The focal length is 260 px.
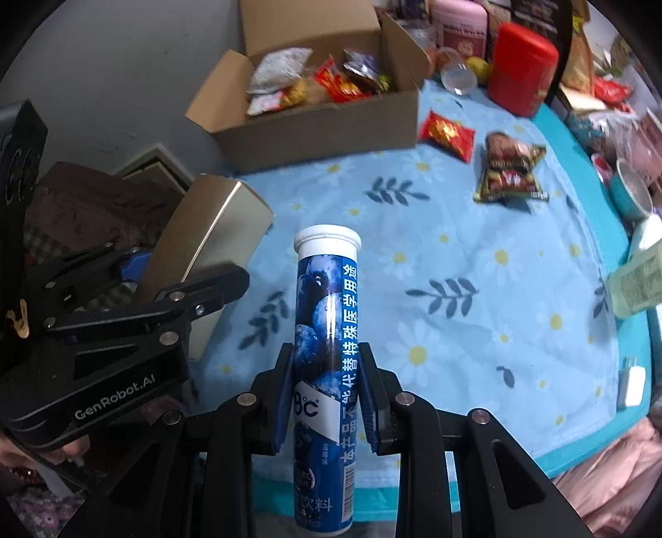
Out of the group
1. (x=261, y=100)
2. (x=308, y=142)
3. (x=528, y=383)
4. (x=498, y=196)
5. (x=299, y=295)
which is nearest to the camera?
(x=299, y=295)

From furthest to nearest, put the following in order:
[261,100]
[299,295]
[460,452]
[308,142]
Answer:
[261,100] > [308,142] > [299,295] > [460,452]

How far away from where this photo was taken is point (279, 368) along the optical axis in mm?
92

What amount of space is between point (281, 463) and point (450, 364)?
170 mm

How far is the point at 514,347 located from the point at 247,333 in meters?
0.250

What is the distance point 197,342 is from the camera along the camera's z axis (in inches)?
5.69

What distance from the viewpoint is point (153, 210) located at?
26.97 inches

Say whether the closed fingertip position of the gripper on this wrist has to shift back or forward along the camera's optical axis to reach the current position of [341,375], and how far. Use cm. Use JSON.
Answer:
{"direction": "back", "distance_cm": 3.5}

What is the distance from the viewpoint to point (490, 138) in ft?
0.695

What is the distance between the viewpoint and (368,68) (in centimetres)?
26.1

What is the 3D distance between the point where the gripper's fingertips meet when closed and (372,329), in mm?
90

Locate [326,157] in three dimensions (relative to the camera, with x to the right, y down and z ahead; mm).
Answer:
(0, -151, 285)

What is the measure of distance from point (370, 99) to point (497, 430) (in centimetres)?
25.9

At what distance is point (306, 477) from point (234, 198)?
5.09 inches

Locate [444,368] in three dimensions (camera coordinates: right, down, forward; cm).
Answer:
(9.8, 7.2, 18.6)

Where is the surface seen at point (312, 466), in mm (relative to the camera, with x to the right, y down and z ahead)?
(-6, 72, 81)

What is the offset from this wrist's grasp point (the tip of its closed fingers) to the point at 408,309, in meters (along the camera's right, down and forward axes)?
(0.069, -0.013, 0.081)

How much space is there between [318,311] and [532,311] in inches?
8.39

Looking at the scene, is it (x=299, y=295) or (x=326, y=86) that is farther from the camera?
(x=326, y=86)

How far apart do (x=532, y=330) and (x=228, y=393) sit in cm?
29.1

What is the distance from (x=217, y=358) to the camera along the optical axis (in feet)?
0.747

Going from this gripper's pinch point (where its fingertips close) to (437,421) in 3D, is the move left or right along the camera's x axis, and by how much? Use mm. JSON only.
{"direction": "right", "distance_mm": 31}

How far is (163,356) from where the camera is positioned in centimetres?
6.5

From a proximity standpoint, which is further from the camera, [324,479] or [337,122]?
[337,122]

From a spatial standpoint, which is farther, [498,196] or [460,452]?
[498,196]

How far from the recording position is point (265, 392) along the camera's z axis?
0.266 feet

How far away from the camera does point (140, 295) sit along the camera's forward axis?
121mm
